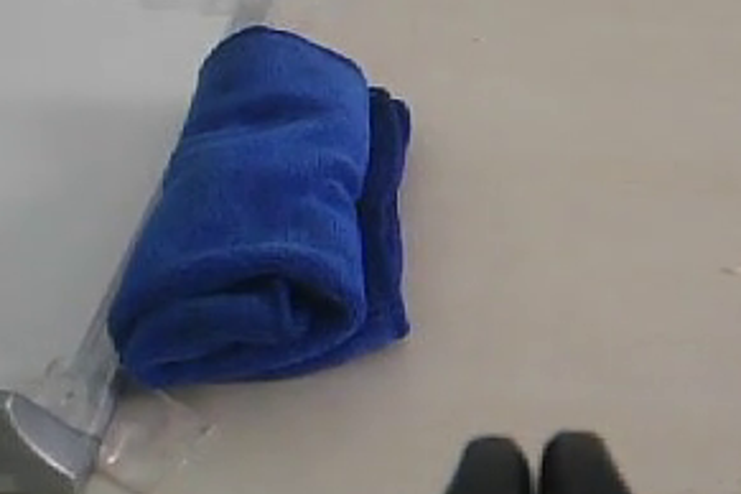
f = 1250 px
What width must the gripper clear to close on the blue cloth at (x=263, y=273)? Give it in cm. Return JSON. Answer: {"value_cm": 7.8}
